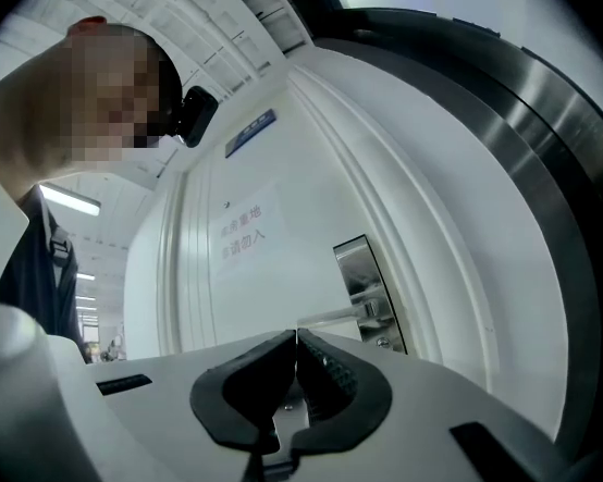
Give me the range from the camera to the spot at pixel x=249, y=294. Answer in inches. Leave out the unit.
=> 15.5
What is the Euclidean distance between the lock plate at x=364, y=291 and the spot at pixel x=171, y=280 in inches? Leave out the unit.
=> 29.9
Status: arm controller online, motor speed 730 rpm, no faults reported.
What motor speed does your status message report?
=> 730 rpm
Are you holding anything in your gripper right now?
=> No, the gripper's jaws are closed with nothing visible between them.
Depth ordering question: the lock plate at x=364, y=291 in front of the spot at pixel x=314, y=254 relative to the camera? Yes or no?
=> Yes.
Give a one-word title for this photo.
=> Doorway
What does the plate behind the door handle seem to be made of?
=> Shiny metal
